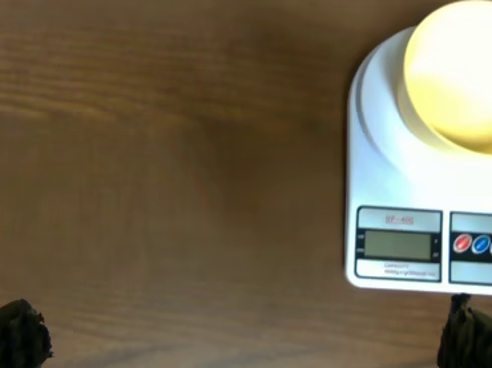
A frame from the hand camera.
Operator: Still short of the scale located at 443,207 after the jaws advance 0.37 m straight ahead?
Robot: No
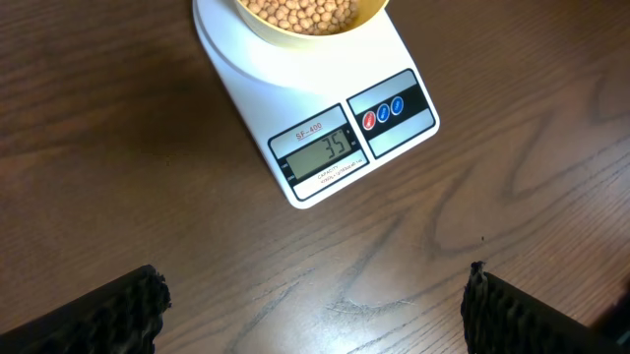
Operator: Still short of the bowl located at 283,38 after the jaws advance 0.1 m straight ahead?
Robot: Yes
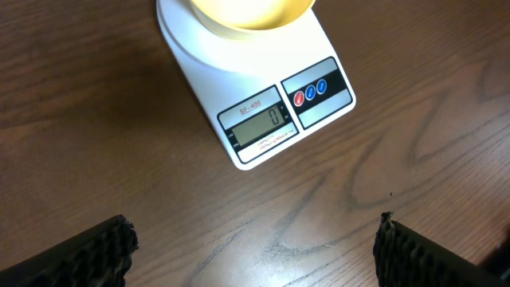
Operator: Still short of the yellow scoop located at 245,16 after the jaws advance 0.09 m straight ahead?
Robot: Yes
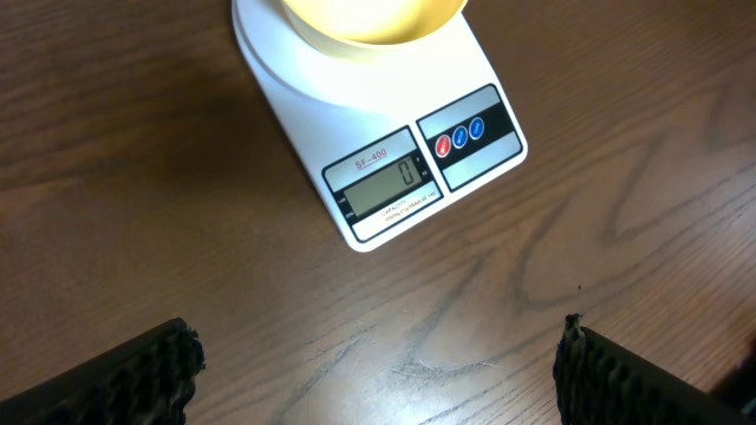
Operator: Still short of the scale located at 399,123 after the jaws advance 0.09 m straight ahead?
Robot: Yes
